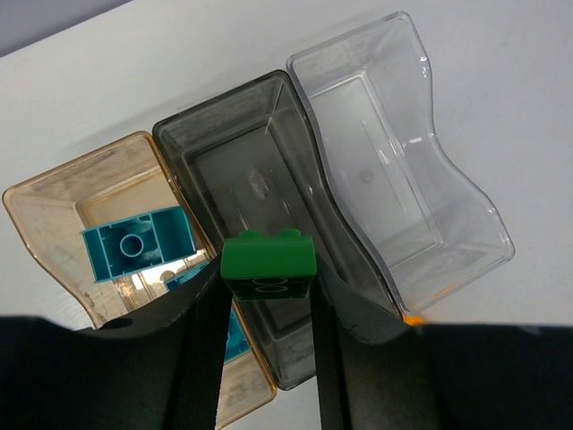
### Which edge of the photo, left or right, is the orange-brown container seen at (63, 224) nearer to?
Left

### If this photo were flipped horizontally, which side would the orange-brown container seen at (63, 224) be on, right or left?
Right

